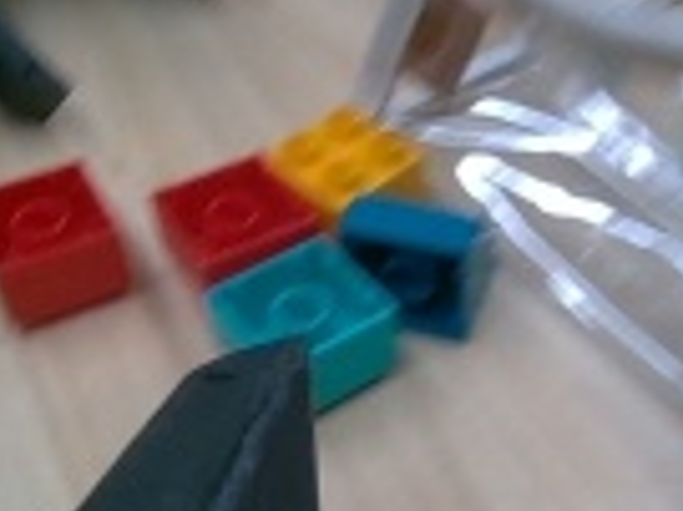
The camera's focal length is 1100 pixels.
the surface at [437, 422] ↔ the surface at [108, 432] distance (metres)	0.075
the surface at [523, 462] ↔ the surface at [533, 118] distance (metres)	0.128
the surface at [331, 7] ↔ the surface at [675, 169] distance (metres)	0.140
